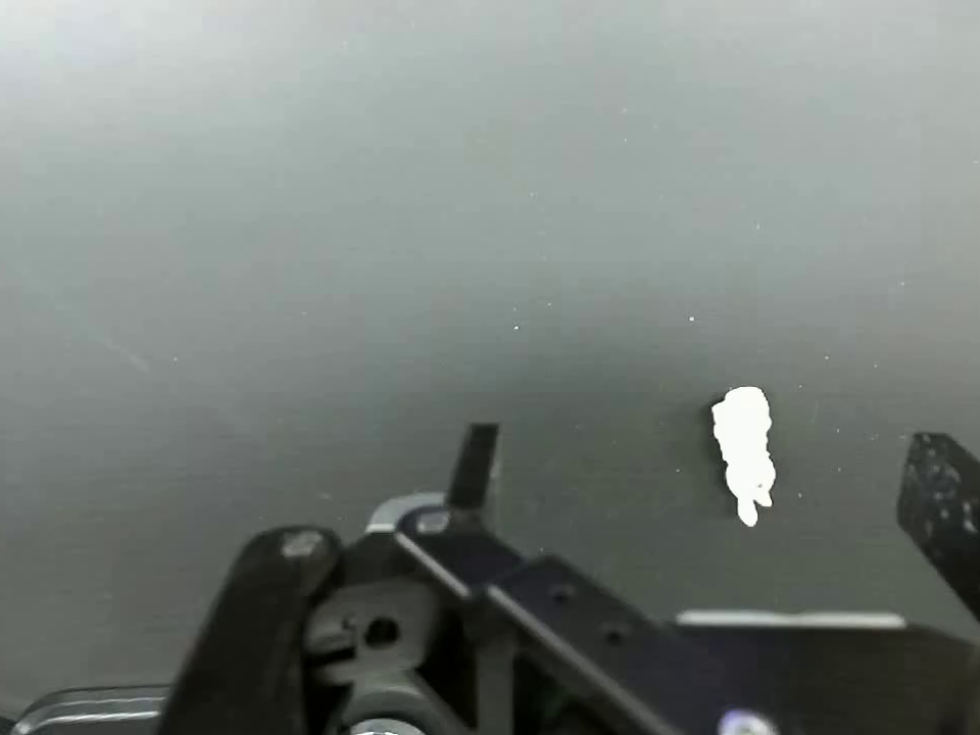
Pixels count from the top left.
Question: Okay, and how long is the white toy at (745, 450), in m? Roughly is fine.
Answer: 0.10

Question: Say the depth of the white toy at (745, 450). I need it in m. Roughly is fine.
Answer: 0.52

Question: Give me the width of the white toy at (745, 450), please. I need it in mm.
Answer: 36

